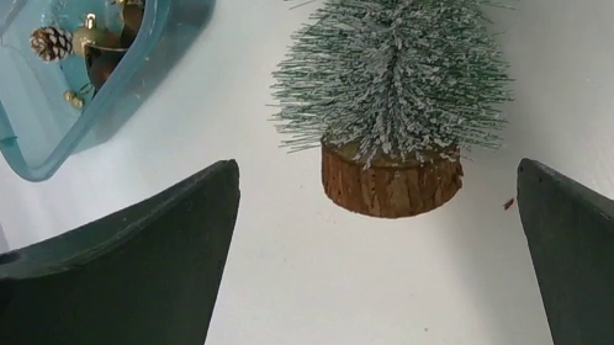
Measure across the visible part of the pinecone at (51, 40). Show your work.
True span ≈ 3.9 cm
Edge pixels: (51, 27), (51, 60)
Span in the image = 60 - 27 = 33 px
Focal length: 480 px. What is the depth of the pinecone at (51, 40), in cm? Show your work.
Depth = focal length · true span / span in the image = 480 · 3.9 / 33 = 56.7 cm
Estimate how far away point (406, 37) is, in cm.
24.8
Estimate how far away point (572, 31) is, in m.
0.295
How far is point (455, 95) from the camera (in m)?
0.263
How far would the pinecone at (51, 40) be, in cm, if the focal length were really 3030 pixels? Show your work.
Depth = focal length · true span / span in the image = 3030 · 3.9 / 33 = 358.1 cm
